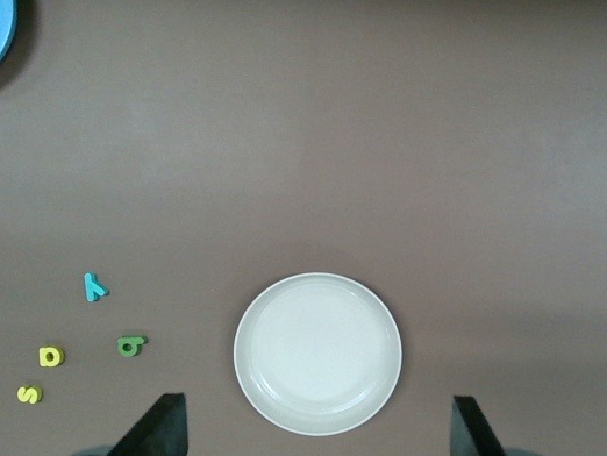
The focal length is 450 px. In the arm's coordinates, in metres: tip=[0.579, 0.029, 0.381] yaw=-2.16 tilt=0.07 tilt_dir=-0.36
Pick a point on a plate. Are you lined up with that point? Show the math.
Plate: at (318, 346)
Where the gripper would land: (345, 277)
Gap right in the picture ≈ -0.035 m
Gap up in the picture ≈ -0.085 m
Picture right, in the arm's axes = (cos(yaw), sin(yaw)) = (cos(-2.16), sin(-2.16)) = (-0.556, -0.831)
Picture up, in the arm's axes = (-sin(yaw), cos(yaw)) = (0.831, -0.556)
Move = gap right · picture right + gap up · picture up = -0.035 · (-0.556, -0.831) + (-0.085) · (0.831, -0.556) = (-0.051, 0.076) m
Goal = tip + move = (0.579, 0.029) + (-0.051, 0.076) = (0.528, 0.105) m
Length of the move = √((-0.051)² + 0.076²) = 0.092 m
Lined up (within 0.02 m)? 0.092 ≥ 0.02, so no
